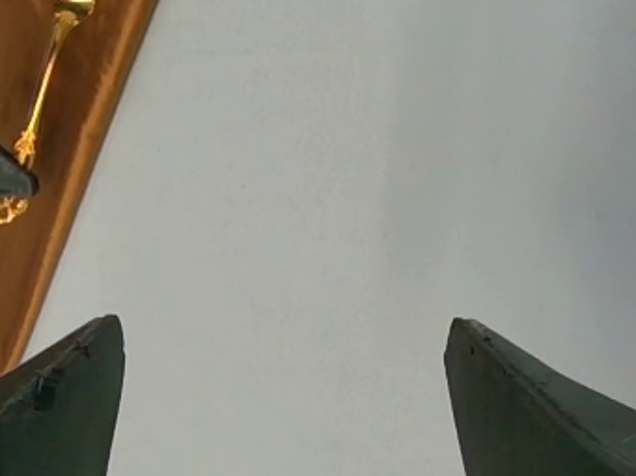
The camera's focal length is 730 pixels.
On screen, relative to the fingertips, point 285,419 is lower.
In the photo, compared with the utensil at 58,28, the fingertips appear lower.
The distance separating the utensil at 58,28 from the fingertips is 40 cm.
